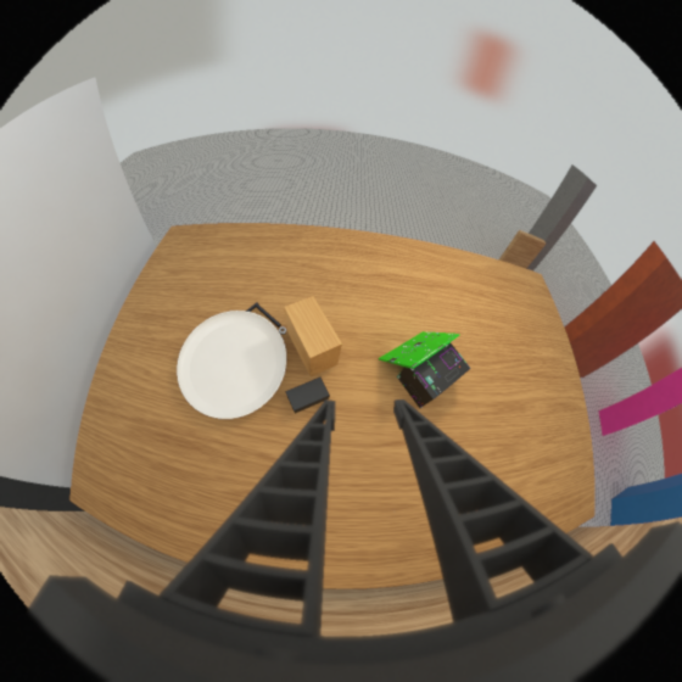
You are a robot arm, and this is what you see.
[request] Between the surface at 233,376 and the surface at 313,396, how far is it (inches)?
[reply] 5.9
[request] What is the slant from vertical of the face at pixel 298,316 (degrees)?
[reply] 90
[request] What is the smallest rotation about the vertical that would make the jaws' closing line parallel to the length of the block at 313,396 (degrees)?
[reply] 27
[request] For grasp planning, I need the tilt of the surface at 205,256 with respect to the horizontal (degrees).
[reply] 0
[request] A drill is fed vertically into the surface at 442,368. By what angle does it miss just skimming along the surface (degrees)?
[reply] 90
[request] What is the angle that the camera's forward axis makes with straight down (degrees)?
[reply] 29
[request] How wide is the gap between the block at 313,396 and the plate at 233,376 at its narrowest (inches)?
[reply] 0.6
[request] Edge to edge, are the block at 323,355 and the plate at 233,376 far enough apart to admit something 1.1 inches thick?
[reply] no
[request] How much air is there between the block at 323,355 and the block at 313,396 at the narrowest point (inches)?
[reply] 0.5
